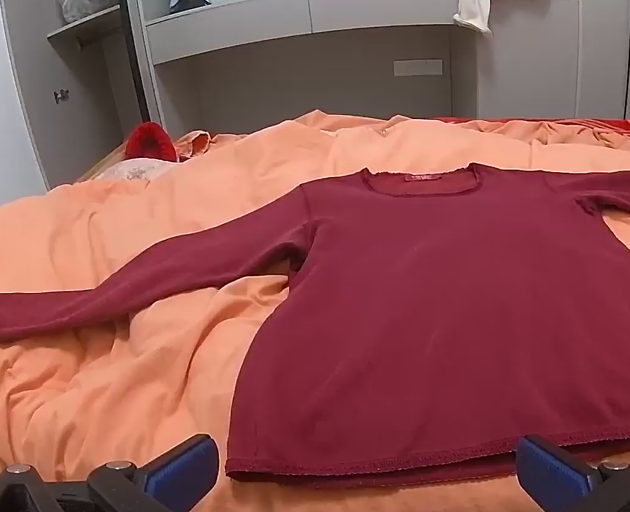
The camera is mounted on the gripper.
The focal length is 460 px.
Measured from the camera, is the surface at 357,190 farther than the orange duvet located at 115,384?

Yep

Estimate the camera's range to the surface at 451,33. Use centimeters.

215.8 cm.

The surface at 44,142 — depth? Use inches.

The depth is 73.5 in.

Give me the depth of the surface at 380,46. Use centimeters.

The surface at 380,46 sits about 228.5 cm away.

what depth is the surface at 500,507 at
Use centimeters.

About 26.4 cm.

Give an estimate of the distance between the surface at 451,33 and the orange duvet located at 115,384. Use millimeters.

2354 mm

